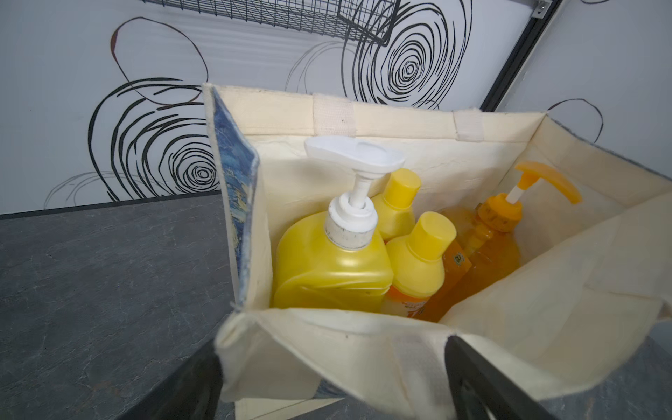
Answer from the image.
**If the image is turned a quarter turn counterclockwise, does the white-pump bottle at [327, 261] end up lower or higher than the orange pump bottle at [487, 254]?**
Lower

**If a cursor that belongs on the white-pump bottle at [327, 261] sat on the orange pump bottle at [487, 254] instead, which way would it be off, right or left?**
Right

